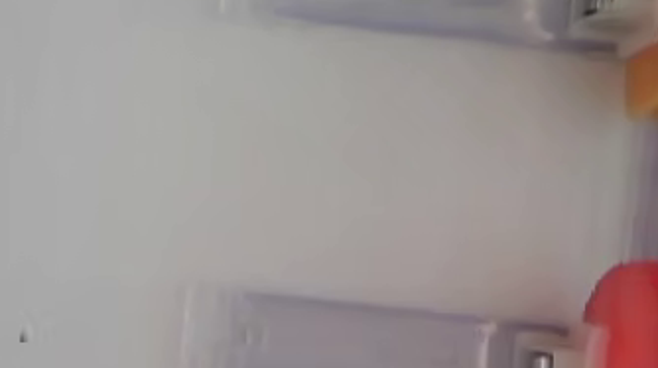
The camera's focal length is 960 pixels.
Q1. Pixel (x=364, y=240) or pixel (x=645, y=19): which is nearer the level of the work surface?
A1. Pixel (x=364, y=240) is lower.

